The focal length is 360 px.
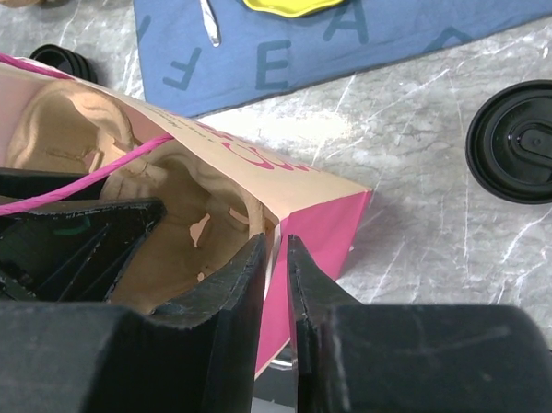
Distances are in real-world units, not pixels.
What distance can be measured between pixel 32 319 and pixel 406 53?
0.398 m

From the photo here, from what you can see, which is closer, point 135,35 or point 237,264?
point 237,264

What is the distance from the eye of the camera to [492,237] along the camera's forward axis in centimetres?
34.6

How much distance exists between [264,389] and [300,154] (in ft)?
0.943

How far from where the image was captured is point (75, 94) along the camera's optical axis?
0.759 feet

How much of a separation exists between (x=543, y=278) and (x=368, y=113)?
0.767 feet

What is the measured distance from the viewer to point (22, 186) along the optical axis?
0.187m

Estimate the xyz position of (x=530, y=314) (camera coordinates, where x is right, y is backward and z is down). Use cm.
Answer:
(24.5, -33.9, 10.4)

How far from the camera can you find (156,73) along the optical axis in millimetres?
467

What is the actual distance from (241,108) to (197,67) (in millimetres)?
79

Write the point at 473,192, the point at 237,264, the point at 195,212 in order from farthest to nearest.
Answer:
1. the point at 473,192
2. the point at 195,212
3. the point at 237,264

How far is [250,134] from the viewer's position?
43.3 cm

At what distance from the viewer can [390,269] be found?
0.384 m

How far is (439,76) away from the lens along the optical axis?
1.163 feet

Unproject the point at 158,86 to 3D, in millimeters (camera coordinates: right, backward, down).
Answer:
(-152, -467, -154)

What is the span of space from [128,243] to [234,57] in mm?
308

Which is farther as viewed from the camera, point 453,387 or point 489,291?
point 489,291

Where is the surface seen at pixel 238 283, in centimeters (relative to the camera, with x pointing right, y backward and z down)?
(-1.0, -9.4, 2.0)

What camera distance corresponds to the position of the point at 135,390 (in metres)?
0.038

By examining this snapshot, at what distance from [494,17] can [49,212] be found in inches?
15.52

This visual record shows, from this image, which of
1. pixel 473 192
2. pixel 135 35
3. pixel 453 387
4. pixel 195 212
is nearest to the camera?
pixel 453 387

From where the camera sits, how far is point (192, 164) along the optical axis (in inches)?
7.61

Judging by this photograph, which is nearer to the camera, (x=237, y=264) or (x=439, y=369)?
(x=439, y=369)
